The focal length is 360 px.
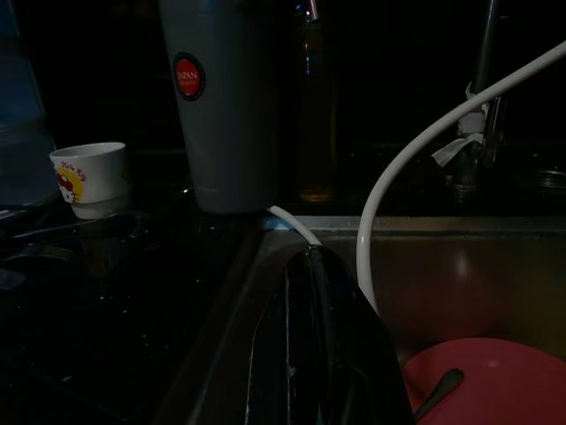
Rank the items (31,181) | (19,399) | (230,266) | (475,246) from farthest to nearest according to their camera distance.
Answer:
(31,181) > (475,246) > (230,266) > (19,399)

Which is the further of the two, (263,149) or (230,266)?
(263,149)

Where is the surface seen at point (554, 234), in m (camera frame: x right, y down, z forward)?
(0.314, 0.030, 0.409)

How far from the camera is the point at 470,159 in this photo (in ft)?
1.43

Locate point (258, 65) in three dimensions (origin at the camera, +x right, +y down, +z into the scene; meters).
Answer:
(-0.025, -0.154, 0.384)

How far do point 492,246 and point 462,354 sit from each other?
0.479ft

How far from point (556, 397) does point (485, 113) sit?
12.33 inches

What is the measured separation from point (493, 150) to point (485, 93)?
0.10 metres

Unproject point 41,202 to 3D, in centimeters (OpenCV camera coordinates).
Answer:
(-32.4, -0.8, 47.9)

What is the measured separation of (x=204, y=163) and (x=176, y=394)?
0.27m

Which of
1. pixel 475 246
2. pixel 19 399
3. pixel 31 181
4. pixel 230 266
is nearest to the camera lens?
pixel 19 399

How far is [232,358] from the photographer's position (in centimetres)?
29.1

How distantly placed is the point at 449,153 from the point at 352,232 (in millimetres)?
149

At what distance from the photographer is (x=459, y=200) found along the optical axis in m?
0.46

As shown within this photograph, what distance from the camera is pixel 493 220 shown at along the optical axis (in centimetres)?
42.6

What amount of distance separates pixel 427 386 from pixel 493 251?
18.3 cm

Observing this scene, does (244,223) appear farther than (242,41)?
Yes

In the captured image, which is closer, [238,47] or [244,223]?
[238,47]

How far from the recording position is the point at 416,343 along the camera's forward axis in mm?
478

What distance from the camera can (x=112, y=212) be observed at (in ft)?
1.50

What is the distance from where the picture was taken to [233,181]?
0.43 m

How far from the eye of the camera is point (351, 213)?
0.46 meters

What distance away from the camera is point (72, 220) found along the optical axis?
17.57 inches
